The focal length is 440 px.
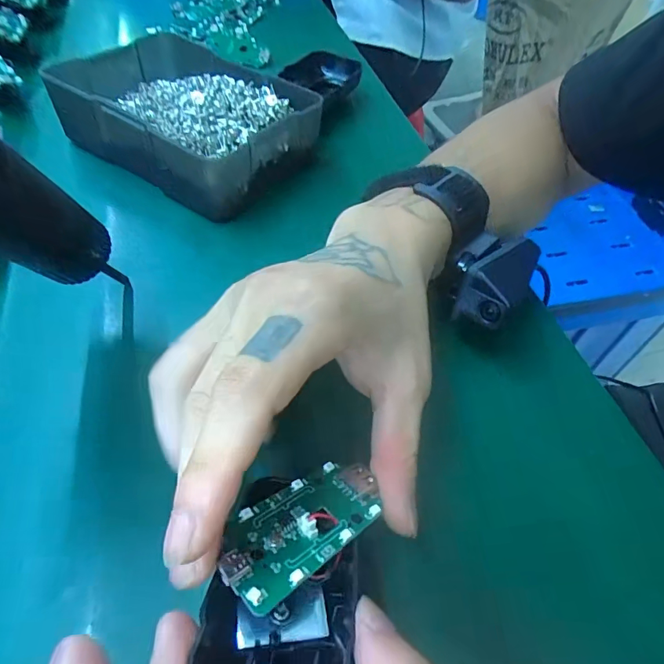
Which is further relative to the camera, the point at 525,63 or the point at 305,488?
the point at 525,63

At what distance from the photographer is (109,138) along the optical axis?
11.55 inches

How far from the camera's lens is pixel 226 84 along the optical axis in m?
0.316

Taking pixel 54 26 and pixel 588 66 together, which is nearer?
pixel 588 66

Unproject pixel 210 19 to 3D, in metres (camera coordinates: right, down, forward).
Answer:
(-0.128, -0.328, 0.464)

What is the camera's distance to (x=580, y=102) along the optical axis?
0.275 m

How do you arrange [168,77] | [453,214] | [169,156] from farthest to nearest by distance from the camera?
1. [168,77]
2. [169,156]
3. [453,214]

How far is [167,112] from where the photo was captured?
30.3 cm

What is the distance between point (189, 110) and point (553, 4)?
3.809 feet

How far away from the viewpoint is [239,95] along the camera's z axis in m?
0.312

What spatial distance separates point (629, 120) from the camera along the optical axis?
0.254m

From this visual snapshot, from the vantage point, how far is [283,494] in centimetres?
16.3

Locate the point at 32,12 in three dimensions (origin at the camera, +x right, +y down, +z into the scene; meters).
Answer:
(-0.301, -0.321, 0.444)

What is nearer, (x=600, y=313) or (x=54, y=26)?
(x=54, y=26)

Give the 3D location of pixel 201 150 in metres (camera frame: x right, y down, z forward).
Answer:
(-0.084, -0.117, 0.285)

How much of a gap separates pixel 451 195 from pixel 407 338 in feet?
0.302

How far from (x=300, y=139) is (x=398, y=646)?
0.947ft

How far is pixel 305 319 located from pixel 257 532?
0.245 feet

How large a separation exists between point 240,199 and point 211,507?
0.710 feet

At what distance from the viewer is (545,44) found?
111.2 centimetres

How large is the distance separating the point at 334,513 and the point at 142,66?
0.357 metres

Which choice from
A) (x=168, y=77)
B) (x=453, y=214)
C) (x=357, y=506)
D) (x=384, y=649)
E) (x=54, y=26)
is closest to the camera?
(x=384, y=649)

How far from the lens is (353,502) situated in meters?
0.165
